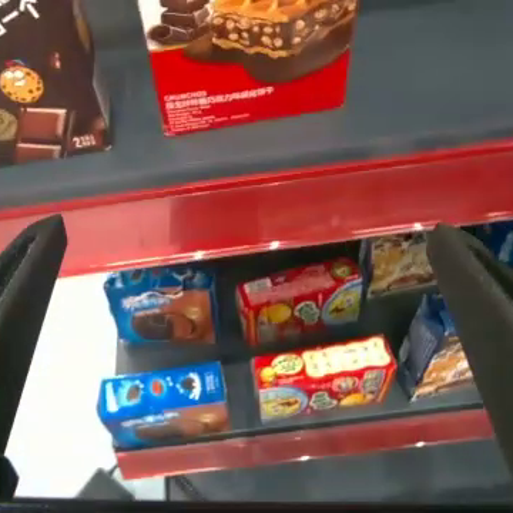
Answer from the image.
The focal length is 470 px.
What is the true length of the red carton located at (331, 376), not its size in pixels? Tell me briefly. -> The longest side of the red carton located at (331, 376) is approximately 14.5 cm.
Compute the depth of the red carton located at (331, 376) in camera coordinates. Tell me briefly. -> The red carton located at (331, 376) has a depth from the camera of 48.3 cm.
